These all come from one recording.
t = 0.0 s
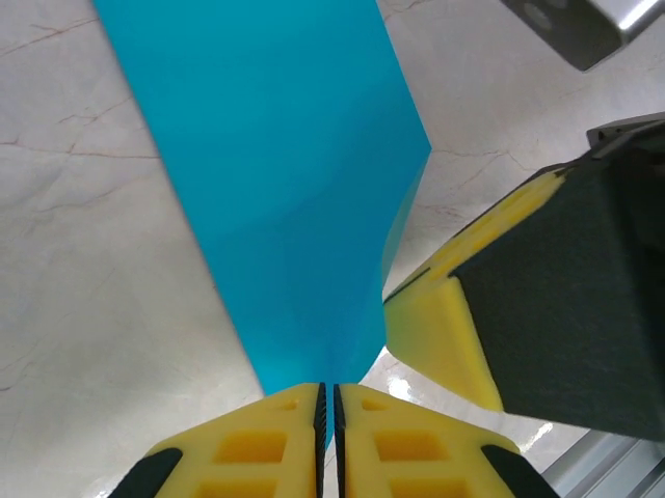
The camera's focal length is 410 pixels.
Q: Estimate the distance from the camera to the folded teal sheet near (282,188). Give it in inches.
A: ~6.3 inches
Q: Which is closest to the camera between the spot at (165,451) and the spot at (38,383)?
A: the spot at (165,451)
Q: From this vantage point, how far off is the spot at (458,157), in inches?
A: ~7.7 inches
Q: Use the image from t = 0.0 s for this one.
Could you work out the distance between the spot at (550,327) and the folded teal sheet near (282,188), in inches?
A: ~4.2 inches
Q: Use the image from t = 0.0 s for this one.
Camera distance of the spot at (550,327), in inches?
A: ~3.4 inches
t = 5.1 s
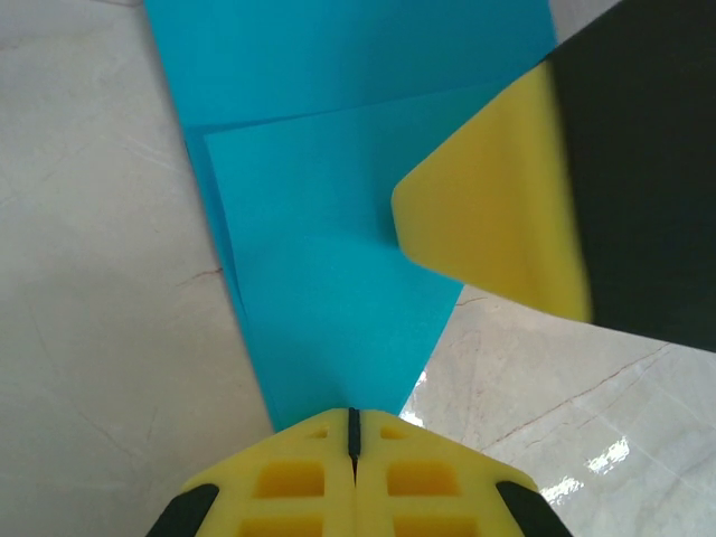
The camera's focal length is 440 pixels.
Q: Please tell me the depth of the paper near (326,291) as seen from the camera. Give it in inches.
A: ~3.6 inches
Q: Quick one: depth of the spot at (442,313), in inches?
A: ~4.1 inches
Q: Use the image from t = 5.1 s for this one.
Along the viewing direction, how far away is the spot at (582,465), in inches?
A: ~5.0 inches
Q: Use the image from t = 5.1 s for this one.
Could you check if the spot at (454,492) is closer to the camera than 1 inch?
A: no
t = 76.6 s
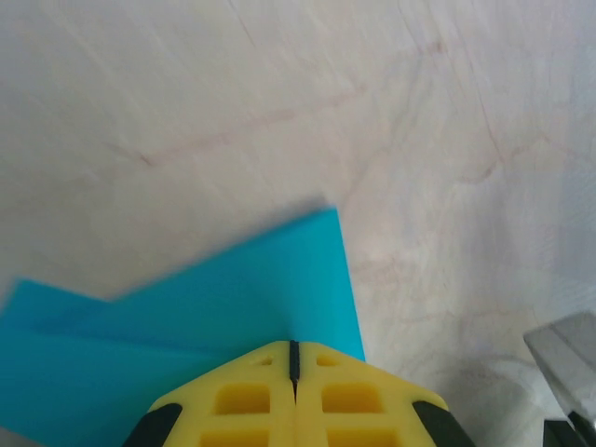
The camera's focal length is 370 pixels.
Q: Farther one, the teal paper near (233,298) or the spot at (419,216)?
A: the spot at (419,216)
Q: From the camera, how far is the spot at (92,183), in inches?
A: ~2.6 inches
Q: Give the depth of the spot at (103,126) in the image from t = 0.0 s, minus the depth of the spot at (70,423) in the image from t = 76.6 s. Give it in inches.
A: 2.7 inches
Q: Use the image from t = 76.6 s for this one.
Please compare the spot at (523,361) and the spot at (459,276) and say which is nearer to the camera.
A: the spot at (459,276)
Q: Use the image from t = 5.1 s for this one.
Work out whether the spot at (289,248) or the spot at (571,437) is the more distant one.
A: the spot at (571,437)
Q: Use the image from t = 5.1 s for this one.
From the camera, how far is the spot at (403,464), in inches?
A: ~2.8 inches
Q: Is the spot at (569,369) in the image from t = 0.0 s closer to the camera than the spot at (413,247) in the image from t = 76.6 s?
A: yes
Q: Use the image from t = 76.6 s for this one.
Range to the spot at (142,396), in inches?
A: ~3.0 inches
